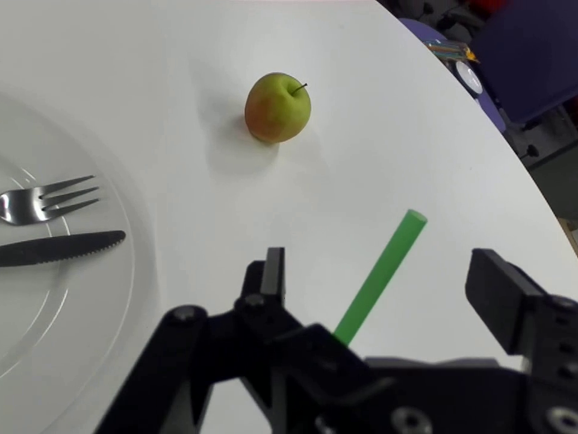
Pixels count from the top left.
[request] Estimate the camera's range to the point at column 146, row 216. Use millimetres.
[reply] 340 millimetres
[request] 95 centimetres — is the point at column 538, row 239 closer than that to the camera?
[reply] yes
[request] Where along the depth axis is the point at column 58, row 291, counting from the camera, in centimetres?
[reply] 26.6 centimetres
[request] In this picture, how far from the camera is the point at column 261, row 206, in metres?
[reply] 0.413 metres
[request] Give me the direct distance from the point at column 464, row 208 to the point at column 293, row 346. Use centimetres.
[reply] 61.6 centimetres
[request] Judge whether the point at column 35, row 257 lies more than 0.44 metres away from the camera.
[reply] no
